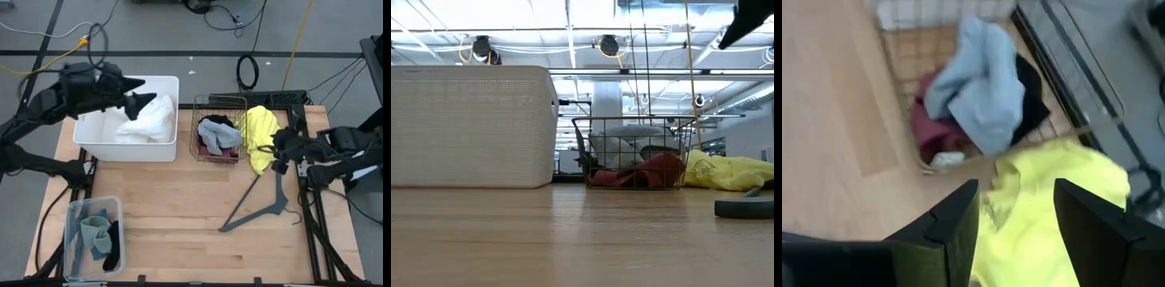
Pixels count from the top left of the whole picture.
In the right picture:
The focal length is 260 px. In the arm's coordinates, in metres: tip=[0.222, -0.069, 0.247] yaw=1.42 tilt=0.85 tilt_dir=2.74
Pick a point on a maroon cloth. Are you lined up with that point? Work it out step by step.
Maroon cloth: at (930, 128)
Where the gripper would land if it went straight down: (945, 244)
Offset right in the picture ≈ -0.036 m
Offset up in the picture ≈ 0.129 m
Picture right, in the arm's axes = (cos(yaw), sin(yaw)) = (cos(1.42), sin(1.42)) = (0.150, 0.989)
Picture up, in the arm's axes = (-sin(yaw), cos(yaw)) = (-0.989, 0.150)
Move = offset right × picture right + offset up × picture up = -0.036 × (0.150, 0.989) + 0.129 × (-0.989, 0.150) = (-0.133, -0.016) m
Target = tip + move = (0.222, -0.069) + (-0.133, -0.016) = (0.089, -0.085) m
Length of the move = √((-0.133)² + (-0.016)²) = 0.134 m
Lined up (within 0.02 m)? 0.134 ≥ 0.02, so no
